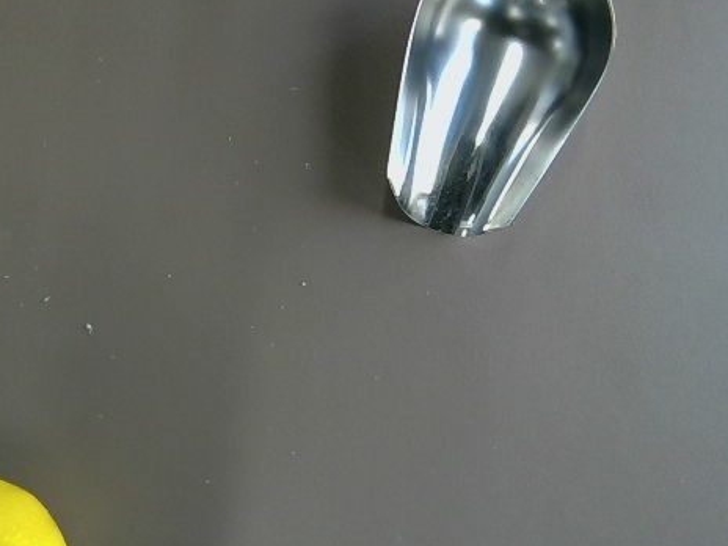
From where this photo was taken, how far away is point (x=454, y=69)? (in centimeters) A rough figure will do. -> The range from the camera to point (x=454, y=69) is 37 cm.
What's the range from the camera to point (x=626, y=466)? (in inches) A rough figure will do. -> From where the picture was taken, point (x=626, y=466) is about 15 in away.
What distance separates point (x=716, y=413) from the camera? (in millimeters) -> Seen from the camera, point (x=716, y=413) lies at a depth of 382 mm.
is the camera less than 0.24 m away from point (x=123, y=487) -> nope
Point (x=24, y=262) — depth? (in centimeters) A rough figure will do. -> The estimated depth of point (x=24, y=262) from the camera is 37 cm.
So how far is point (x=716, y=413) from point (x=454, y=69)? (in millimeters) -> The distance from point (x=716, y=413) to point (x=454, y=69) is 223 mm.
